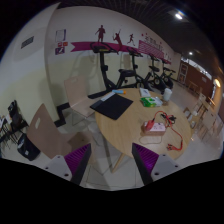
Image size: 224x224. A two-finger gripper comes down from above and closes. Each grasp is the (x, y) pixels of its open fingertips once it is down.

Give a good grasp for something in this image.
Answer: [[145, 119], [157, 121]]

